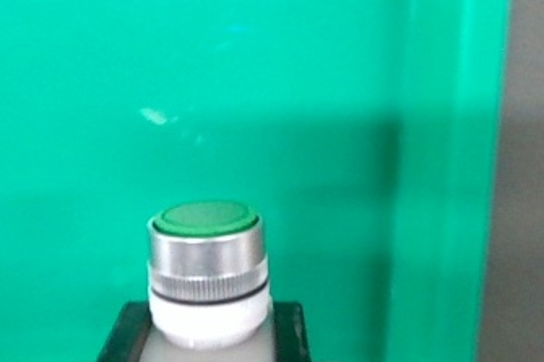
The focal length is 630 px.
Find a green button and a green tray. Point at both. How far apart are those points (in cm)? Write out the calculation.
Green button: at (210, 218), depth ≈ 14.5 cm
Green tray: at (30, 23), depth ≈ 22.6 cm
Difference in the image plane ≈ 9.1 cm
Depth difference = 22.6 - 14.5 = 8.1 cm
Total distance = √(difference in the image plane² + depth difference²) = √(9.1² + 8.1²) = 12.2 cm
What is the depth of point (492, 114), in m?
0.205
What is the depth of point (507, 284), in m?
0.248
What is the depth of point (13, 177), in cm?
23.6
